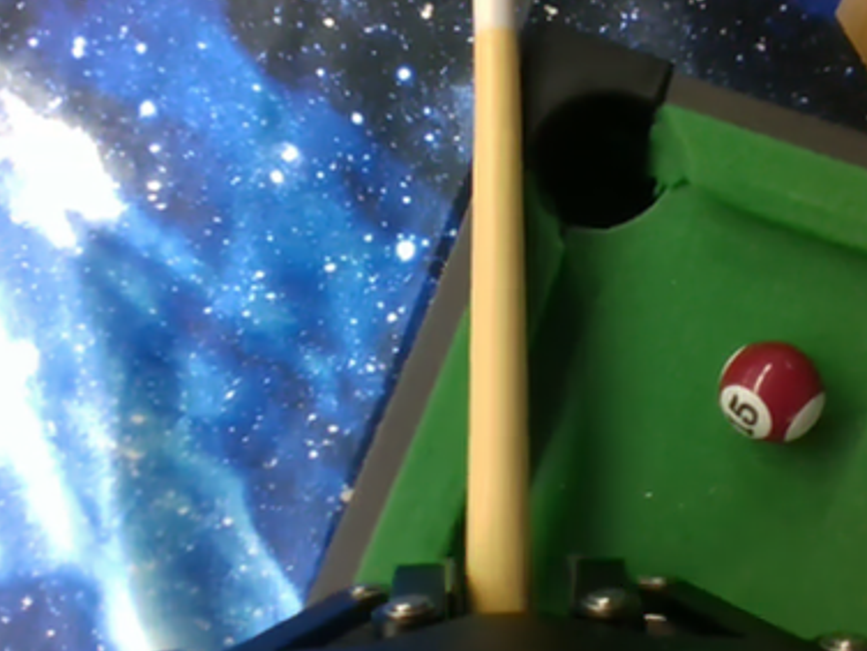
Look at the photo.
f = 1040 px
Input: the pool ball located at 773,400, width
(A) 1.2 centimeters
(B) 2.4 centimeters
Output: B
